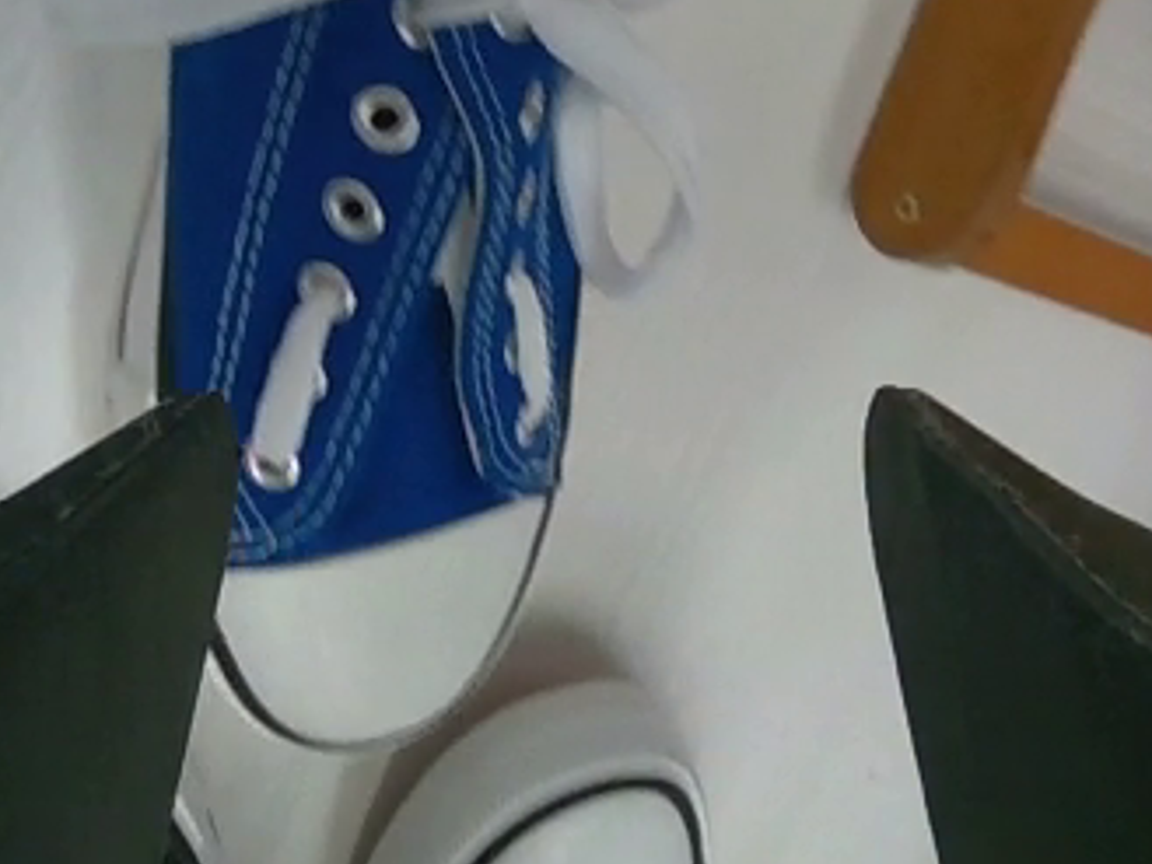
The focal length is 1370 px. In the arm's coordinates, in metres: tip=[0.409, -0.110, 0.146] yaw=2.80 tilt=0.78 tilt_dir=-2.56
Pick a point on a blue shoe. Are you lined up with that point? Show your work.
Blue shoe: at (344, 22)
Going straight down, the gripper lands at: (304, 265)
Error right in the picture ~ 0.005 m
Error up in the picture ~ 0.038 m
Picture right, in the arm's axes = (cos(yaw), sin(yaw)) = (cos(2.80), sin(2.80)) = (-0.942, 0.335)
Picture up, in the arm's axes = (-sin(yaw), cos(yaw)) = (-0.335, -0.942)
Move = error right * picture right + error up * picture up = 0.005 * (-0.942, 0.335) + 0.038 * (-0.335, -0.942) = (-0.017, -0.034) m
New position = tip + move = (0.409, -0.110) + (-0.017, -0.034) = (0.392, -0.144) m
Distance to move = sqrt((-0.017)**2 + (-0.034)**2) = 0.038 m
Lined up (within 0.02 m)? 0.038 >= 0.02, so no
